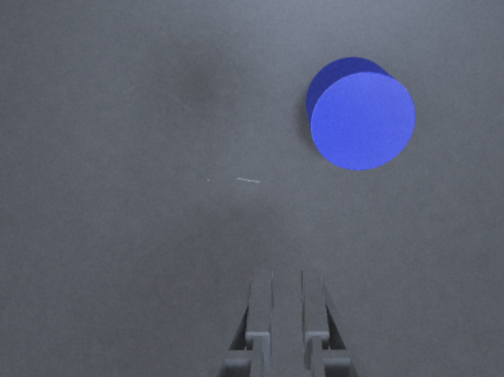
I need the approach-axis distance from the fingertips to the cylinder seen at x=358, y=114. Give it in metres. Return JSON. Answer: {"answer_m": 0.054}
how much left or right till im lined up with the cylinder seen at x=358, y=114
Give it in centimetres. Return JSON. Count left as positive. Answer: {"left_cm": -3.0}
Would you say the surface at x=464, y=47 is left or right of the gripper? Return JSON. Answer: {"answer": "right"}
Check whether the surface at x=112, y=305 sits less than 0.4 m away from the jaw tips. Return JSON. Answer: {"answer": true}
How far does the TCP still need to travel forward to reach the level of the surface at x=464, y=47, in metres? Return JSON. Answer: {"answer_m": 0.086}
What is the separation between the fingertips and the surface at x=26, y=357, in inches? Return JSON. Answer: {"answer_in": 10.0}
